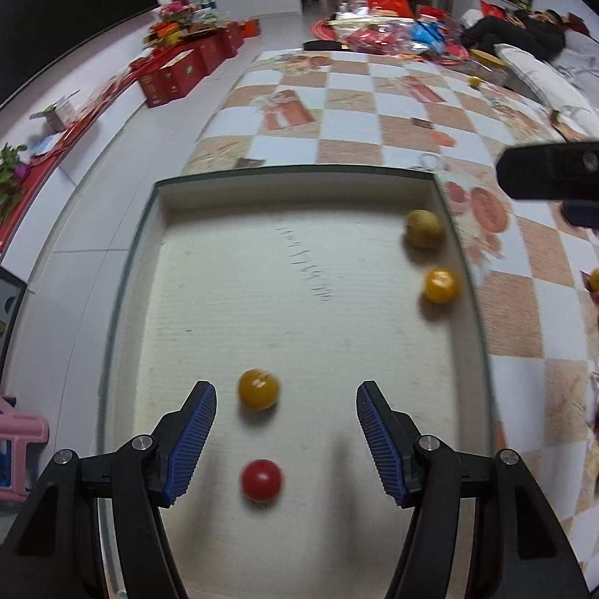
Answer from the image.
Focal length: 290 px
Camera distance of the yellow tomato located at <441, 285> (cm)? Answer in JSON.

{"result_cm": 15.3}

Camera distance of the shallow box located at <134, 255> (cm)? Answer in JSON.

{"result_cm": 16.6}

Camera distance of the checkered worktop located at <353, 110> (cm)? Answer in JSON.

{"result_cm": 26.3}

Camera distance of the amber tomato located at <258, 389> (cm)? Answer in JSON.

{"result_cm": 14.3}

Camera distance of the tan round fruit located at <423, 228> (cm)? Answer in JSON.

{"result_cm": 16.6}

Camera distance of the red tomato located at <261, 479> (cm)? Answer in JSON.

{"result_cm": 12.2}

